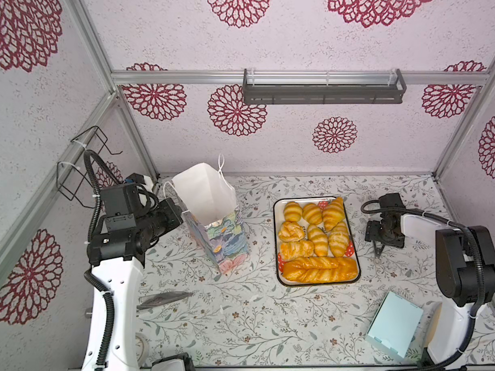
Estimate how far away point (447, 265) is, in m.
0.553
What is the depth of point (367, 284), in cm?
93.7
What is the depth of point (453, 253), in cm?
54.9
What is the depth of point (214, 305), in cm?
90.0
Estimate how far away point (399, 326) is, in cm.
82.0
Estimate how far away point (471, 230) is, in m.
0.583
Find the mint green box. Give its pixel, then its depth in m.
(395, 318), 0.838 m
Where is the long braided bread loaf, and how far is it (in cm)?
(303, 269), 92.6 cm
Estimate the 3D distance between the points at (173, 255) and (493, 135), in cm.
112.3
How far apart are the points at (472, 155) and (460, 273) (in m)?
0.713
